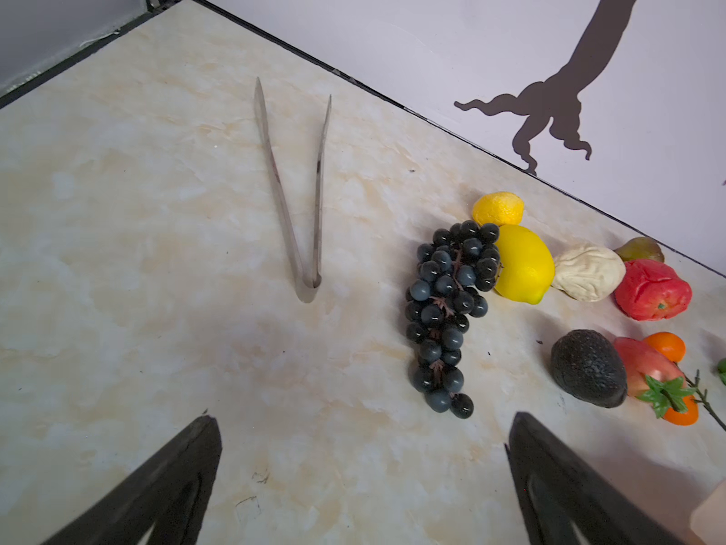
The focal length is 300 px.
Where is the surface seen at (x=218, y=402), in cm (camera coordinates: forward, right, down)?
(20.4, -9.5, 8.0)

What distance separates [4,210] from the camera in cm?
20.9

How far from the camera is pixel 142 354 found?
20.1cm

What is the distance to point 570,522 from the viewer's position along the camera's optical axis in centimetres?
6.8

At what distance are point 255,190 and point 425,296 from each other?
18.5 centimetres

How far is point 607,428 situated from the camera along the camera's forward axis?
0.31 metres

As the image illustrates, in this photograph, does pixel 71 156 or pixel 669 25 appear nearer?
pixel 71 156

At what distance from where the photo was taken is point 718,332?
48.4 centimetres

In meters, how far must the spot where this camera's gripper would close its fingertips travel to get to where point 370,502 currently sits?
0.15

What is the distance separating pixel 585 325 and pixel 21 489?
499 mm

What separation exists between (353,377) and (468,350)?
0.12m

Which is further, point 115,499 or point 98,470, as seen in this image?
point 98,470

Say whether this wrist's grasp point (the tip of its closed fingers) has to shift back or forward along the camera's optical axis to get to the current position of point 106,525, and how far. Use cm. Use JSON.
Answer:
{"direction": "back", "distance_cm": 3.2}

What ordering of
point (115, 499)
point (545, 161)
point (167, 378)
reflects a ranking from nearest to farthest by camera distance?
1. point (115, 499)
2. point (167, 378)
3. point (545, 161)

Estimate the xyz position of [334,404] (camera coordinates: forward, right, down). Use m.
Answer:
(0.229, -0.021, 0.090)

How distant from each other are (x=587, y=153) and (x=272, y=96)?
517mm

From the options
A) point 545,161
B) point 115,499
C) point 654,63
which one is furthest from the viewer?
point 545,161

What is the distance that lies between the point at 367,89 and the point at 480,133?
0.666ft

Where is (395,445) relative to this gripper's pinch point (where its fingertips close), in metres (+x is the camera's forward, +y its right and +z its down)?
(0.136, 0.025, 0.073)

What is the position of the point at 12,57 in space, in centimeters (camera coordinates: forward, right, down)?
(28.5, -34.1, -19.4)

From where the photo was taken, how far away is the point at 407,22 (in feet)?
1.36

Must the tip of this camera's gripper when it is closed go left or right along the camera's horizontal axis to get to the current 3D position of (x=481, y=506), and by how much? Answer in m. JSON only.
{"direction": "right", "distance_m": 0.089}

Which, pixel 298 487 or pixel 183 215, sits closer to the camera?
pixel 298 487

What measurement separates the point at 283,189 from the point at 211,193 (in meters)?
0.07

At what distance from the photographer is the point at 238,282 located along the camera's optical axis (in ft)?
0.80

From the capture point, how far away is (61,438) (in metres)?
0.17

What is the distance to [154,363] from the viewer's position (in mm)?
201
